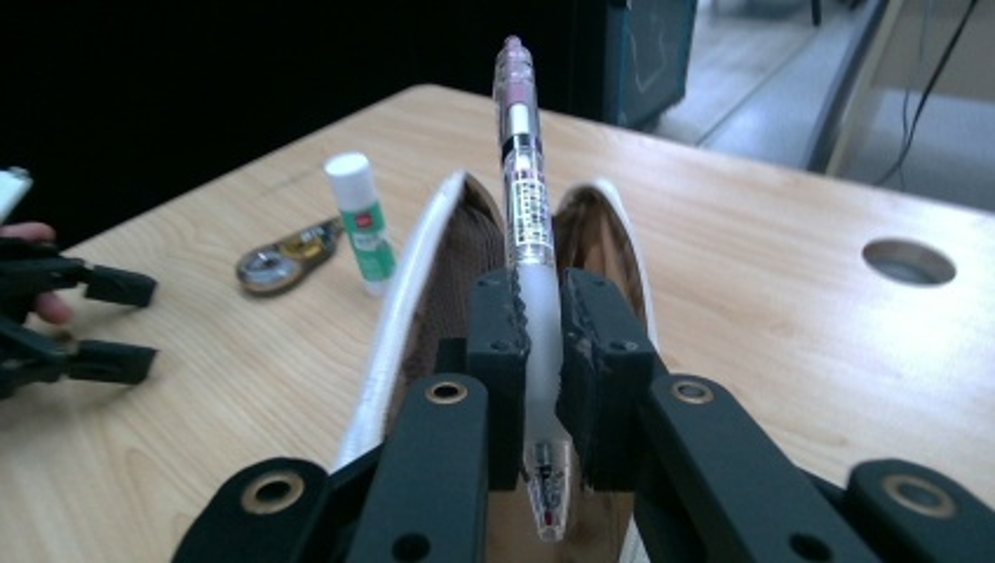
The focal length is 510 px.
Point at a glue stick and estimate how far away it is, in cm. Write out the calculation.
Location: (346, 167)
Edge pixels: (345, 229), (383, 216)
Size in the image = sqrt((383 - 345)**2 + (229 - 216)**2) = 40 px
True size ~ 2.4 cm
Depth = focal length * true size / size in the image = 510 * 2.4 / 40 = 30.6 cm
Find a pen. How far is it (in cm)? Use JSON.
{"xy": [543, 334], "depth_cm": 9.5}
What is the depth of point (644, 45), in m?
1.67
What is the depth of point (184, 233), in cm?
44.4
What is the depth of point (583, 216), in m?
0.24
